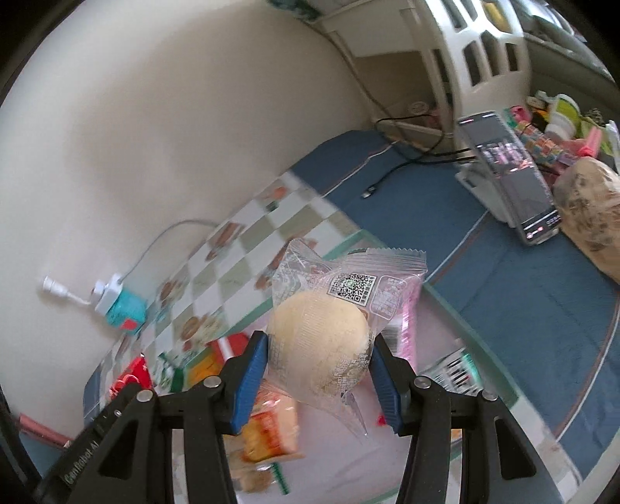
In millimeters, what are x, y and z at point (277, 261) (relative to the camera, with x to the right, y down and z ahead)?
(-52, -17, 336)

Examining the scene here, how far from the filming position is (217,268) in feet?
1.327

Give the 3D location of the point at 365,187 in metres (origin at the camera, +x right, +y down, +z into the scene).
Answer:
(0.077, -0.130, 0.339)

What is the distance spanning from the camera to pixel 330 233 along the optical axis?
317mm

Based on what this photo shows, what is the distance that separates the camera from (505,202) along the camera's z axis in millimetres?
181

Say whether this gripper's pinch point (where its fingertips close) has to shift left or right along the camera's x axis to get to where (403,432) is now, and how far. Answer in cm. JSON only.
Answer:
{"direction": "right", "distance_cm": 2.8}

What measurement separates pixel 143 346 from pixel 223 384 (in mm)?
491

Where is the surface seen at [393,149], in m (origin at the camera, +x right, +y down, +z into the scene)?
(0.139, -0.217, 0.362)

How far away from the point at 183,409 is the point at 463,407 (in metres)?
0.098

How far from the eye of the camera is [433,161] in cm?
30.6

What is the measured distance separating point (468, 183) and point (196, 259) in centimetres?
50.5

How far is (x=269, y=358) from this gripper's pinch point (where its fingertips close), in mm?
28

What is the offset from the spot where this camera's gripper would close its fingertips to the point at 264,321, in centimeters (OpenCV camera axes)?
(-6.2, 2.3, 15.2)

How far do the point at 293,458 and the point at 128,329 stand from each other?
51.8cm

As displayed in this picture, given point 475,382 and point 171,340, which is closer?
point 475,382

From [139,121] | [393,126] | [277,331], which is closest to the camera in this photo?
[277,331]

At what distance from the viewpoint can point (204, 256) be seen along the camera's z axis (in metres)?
0.449

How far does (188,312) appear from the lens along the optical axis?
37.9 centimetres

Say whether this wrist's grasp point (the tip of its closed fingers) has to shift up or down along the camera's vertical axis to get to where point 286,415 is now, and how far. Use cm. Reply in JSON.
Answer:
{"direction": "down", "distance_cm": 8.5}

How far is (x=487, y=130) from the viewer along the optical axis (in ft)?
0.601

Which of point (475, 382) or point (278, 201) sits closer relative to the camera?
point (475, 382)

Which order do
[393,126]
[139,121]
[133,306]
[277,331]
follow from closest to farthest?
[277,331] → [139,121] → [393,126] → [133,306]

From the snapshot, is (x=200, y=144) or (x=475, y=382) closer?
(x=475, y=382)

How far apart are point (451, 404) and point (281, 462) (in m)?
0.201

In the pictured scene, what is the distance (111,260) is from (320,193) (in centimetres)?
48.3

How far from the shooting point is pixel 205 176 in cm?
41.9

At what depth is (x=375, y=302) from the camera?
0.117 metres
